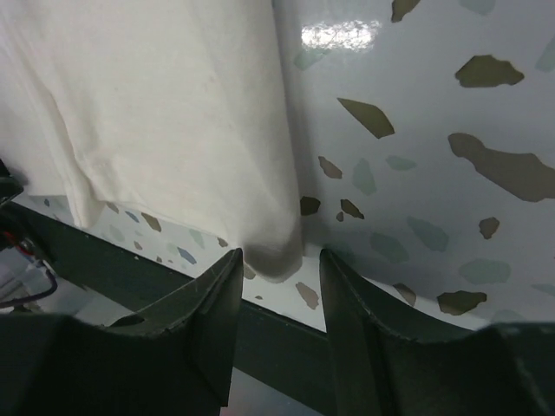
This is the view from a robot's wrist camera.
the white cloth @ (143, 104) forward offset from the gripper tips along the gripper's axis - 4.4 cm.
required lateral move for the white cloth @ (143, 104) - Left.
